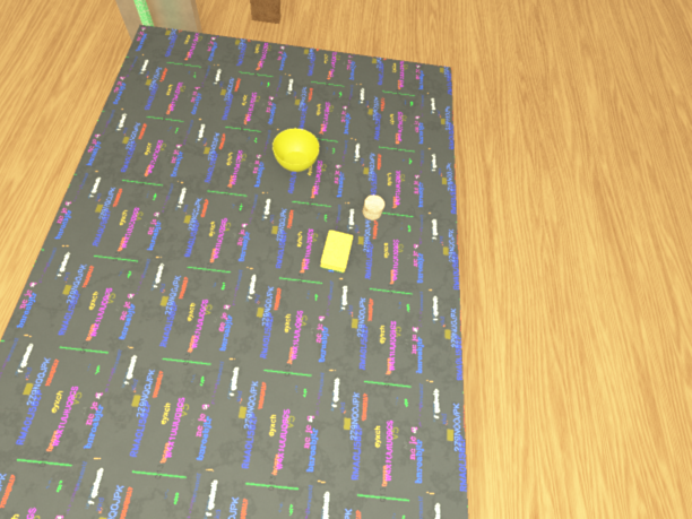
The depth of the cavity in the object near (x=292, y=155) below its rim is 68 mm.
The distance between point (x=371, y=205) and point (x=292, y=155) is 313 mm.
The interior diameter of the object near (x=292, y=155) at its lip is 136 mm.
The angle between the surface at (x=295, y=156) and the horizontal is 3 deg.
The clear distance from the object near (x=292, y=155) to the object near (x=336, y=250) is 215 mm.
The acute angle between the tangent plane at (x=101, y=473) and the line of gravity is 90 deg.
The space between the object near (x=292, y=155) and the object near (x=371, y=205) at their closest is 195 mm.
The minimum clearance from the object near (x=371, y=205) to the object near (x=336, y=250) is 96 mm.
